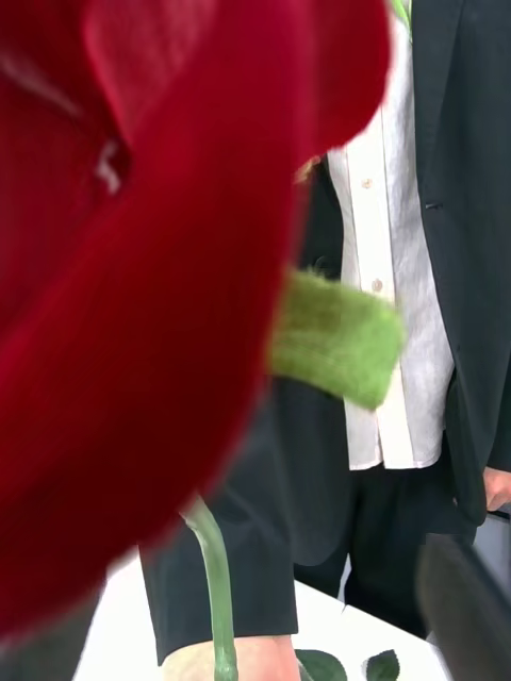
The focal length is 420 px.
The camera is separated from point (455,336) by 0.339 m.
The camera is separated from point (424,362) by 0.350 m.
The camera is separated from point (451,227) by 0.310 m.
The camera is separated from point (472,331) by 0.338 m.
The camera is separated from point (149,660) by 0.417 m.
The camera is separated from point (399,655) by 0.403 m.
